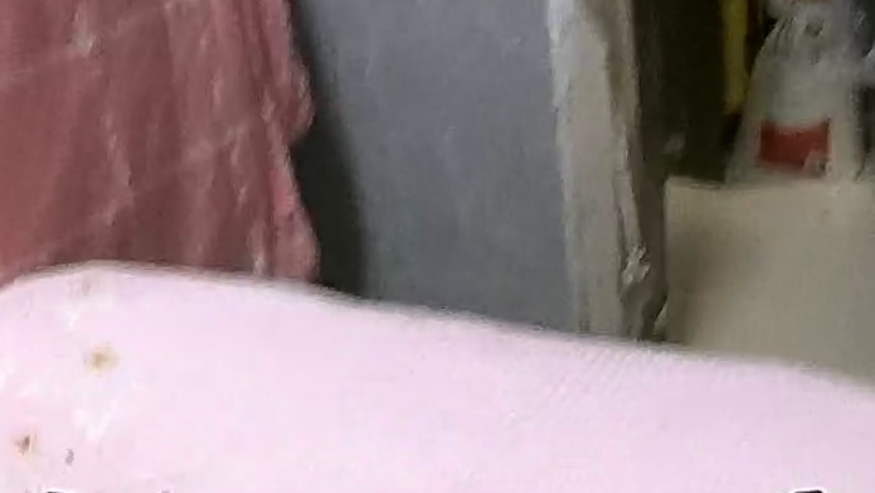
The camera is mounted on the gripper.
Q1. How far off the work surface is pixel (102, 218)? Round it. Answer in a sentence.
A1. Measured up from the work surface, pixel (102, 218) is at 0.00 m.

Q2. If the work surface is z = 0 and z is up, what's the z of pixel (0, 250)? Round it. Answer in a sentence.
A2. Relative to the work surface, the height of pixel (0, 250) is 0.02 m.

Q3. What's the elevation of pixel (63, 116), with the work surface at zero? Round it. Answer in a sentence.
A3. Measured up from the work surface, pixel (63, 116) is at 0.08 m.

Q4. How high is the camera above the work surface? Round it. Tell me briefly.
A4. The lens's height over the work surface is 0.15 m.

